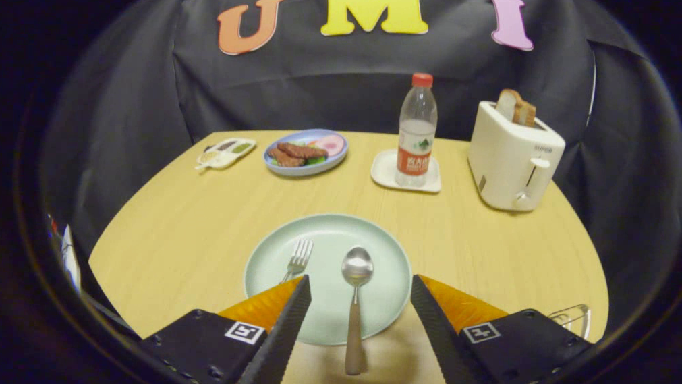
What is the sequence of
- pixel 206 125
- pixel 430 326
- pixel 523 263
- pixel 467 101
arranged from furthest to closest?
pixel 206 125
pixel 467 101
pixel 523 263
pixel 430 326

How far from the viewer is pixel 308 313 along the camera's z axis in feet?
0.711

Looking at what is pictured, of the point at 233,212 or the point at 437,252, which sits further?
the point at 233,212

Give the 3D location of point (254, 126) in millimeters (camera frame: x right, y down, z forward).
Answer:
(-367, -306, 820)

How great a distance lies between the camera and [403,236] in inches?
12.28

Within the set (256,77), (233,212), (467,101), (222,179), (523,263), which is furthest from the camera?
(256,77)

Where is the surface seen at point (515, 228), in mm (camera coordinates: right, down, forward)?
(299, 78, 283)

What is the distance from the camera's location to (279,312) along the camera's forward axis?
0.305ft

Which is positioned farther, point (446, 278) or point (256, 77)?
point (256, 77)

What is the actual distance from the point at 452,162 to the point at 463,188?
0.107 meters

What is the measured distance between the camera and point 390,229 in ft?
1.073

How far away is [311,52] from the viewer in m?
0.589

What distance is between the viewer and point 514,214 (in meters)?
0.309

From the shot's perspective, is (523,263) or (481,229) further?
(481,229)

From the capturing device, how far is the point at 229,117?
0.817 meters

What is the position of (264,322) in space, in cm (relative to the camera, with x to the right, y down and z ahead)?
(-3.9, 7.2, 8.1)

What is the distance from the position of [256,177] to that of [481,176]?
1.577ft

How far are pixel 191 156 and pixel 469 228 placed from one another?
84.2 cm

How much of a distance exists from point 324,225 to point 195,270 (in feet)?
0.776

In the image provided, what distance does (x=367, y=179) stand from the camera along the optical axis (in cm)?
43.9

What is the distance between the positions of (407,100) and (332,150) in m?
0.266

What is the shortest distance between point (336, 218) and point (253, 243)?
0.142m

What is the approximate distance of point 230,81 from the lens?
0.707m
